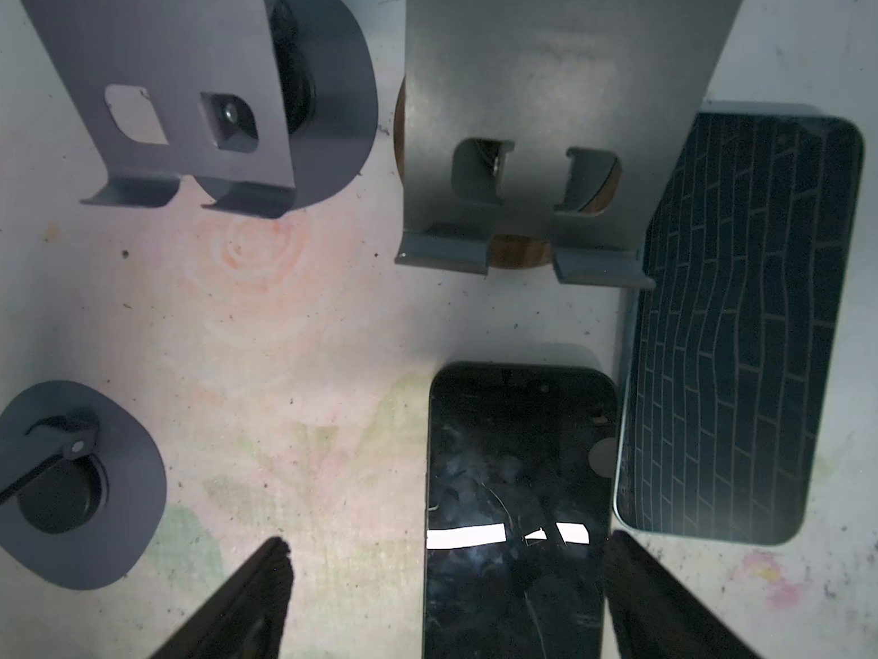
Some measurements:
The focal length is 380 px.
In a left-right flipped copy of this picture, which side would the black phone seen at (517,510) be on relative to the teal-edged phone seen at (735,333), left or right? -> Right.
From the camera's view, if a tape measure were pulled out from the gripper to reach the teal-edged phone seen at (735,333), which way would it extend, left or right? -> Right.
